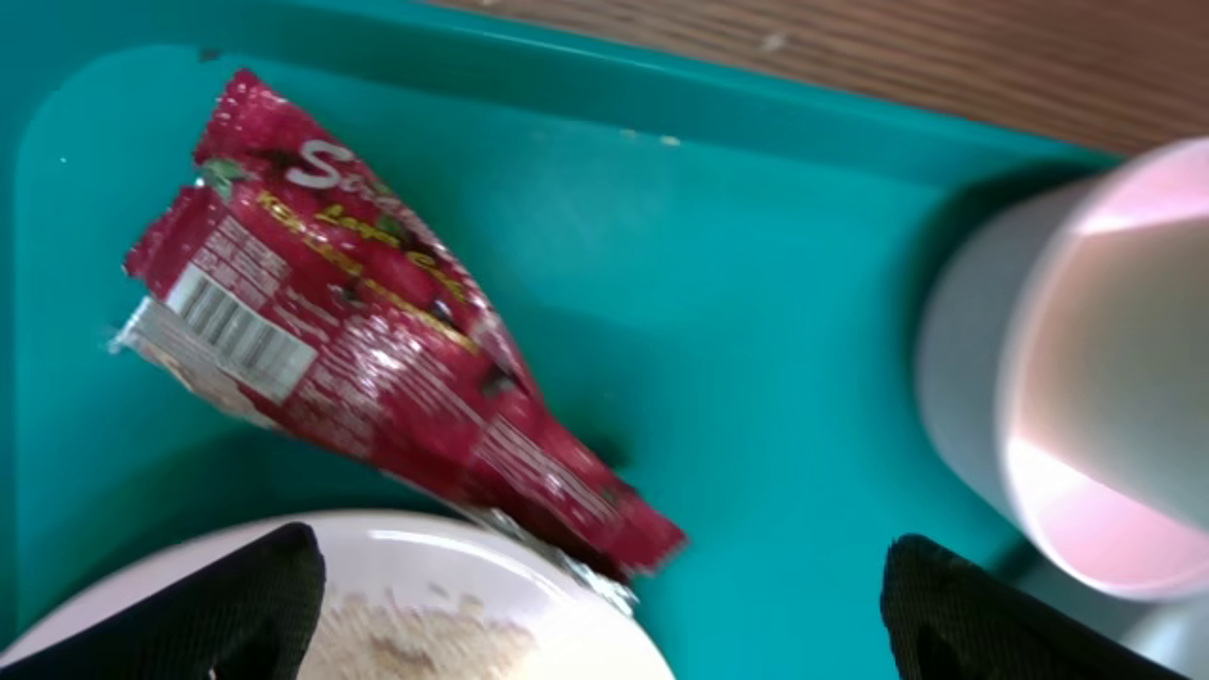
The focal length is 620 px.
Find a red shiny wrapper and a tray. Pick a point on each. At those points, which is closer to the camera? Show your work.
Red shiny wrapper: pixel (316, 318), depth ≈ 12.7 cm
Tray: pixel (703, 216), depth ≈ 17.0 cm
Compare the depths: 12.7 < 17.0
Closer to the camera: red shiny wrapper
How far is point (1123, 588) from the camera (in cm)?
16.0
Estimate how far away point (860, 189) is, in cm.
17.8
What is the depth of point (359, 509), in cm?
16.2
